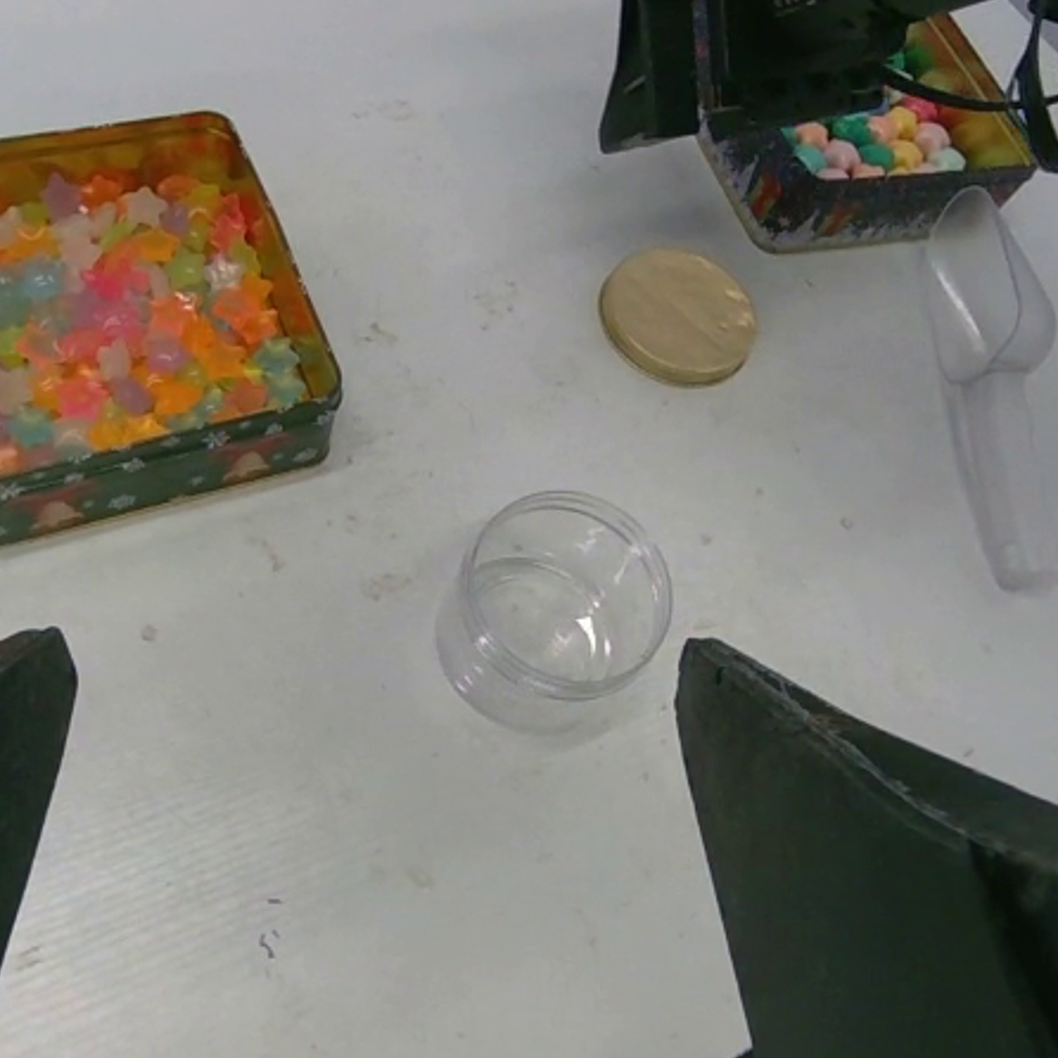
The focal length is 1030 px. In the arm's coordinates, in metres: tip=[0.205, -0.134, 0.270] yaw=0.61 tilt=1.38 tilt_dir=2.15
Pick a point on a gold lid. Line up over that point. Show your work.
Gold lid: pixel (674, 302)
Spot straight below the gripper: (255, 911)
Error right in the image ≈ 0.192 m
Error up in the image ≈ 0.308 m
Image right, in the arm's axes = (cos(yaw), sin(yaw)) = (cos(0.61), sin(0.61)) = (0.820, 0.573)
Image up, in the arm's axes = (-sin(yaw), cos(yaw)) = (-0.573, 0.820)
Move = error right × image right + error up × image up = 0.192 × (0.820, 0.573) + 0.308 × (-0.573, 0.820) = (-0.019, 0.363) m
Target = tip + move = (0.205, -0.134) + (-0.019, 0.363) = (0.186, 0.229) m
Length of the move = √((-0.019)² + 0.363²) = 0.363 m
Lined up to begin with (within 0.02 m)? 0.363 ≥ 0.02, so no
